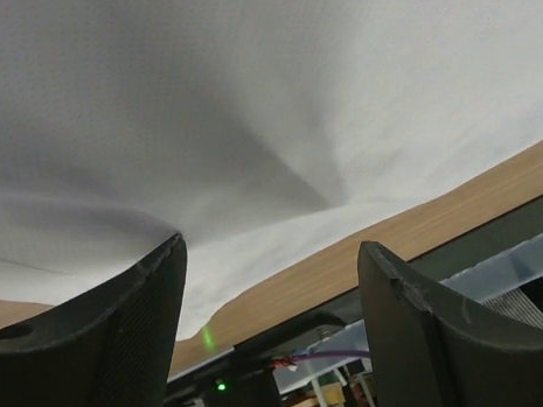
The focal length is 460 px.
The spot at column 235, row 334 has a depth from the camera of 33.1 centimeters.
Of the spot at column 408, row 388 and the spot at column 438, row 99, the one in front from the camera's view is the spot at column 408, row 388.
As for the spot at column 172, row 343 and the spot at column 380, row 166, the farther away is the spot at column 380, row 166.
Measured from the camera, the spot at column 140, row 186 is 12.1 centimeters away.
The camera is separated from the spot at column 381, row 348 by 11.5 centimeters.
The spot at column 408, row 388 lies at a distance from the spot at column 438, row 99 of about 8.4 centimeters.
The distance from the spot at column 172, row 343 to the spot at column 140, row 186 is 4.5 centimeters.
